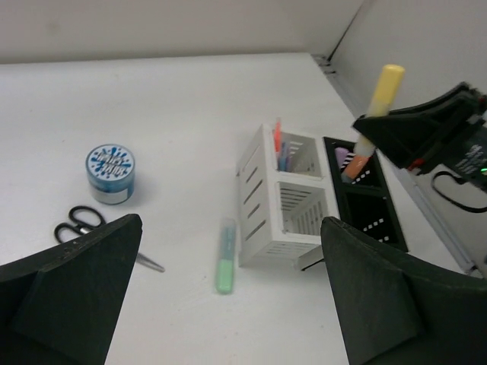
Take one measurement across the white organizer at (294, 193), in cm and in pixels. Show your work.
Real span ~ 15.3 cm
Edge pixels: (239, 197), (334, 195)
Span in pixels = sqrt((334 - 239)**2 + (197 - 195)**2) = 95 px
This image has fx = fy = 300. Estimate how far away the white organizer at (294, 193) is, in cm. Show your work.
Distance from the camera = focal length * real span / span in pixels = 300 * 15.3 / 95 = 48.3 cm
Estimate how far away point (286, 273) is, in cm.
48.9
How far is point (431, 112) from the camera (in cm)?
30.7
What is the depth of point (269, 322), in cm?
44.1
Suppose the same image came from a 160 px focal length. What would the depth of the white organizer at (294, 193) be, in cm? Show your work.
Distance from the camera = focal length * real span / span in pixels = 160 * 15.3 / 95 = 25.8 cm
